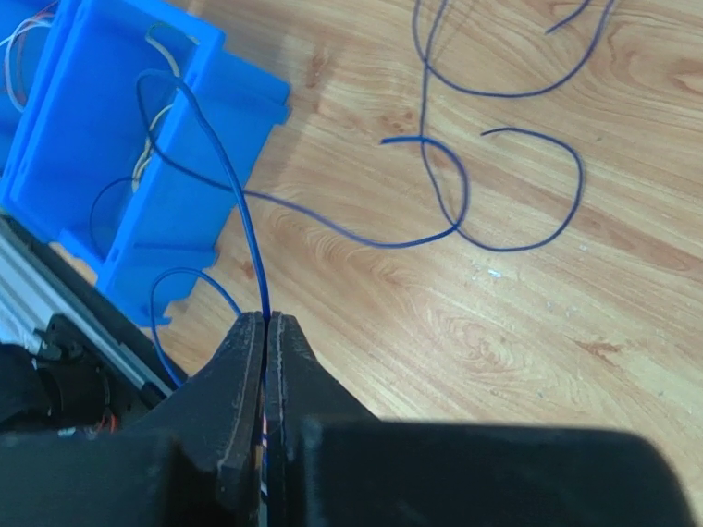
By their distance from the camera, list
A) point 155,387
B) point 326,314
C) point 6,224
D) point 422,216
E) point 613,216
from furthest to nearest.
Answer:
point 6,224, point 155,387, point 326,314, point 422,216, point 613,216

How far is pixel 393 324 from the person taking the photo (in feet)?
1.423

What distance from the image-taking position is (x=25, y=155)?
18.32 inches

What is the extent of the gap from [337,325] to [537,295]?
14.4 cm

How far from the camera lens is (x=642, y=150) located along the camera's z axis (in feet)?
1.200

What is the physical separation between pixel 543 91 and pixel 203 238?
0.276 metres

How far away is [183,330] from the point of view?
20.76 inches

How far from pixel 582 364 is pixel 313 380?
317 millimetres

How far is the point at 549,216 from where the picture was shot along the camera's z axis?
0.388 meters

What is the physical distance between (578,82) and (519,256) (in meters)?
0.111

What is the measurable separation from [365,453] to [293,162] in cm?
45.4

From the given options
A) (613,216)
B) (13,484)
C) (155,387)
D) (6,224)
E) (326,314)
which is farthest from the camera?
(6,224)

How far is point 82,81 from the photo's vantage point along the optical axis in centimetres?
46.4

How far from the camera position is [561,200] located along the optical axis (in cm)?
38.5

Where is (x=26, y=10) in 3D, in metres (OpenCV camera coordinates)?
(-0.324, -0.253, 0.549)

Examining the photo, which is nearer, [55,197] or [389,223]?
[389,223]

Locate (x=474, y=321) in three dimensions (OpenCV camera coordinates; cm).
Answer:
(7.8, 3.8, 40.7)

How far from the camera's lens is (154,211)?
419 millimetres

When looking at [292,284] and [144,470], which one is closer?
[144,470]

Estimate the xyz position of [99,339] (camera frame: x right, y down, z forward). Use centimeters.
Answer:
(-25.8, 7.8, 58.1)

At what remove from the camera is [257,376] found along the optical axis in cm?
9.8

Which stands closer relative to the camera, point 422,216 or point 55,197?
point 422,216

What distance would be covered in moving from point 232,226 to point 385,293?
0.151m
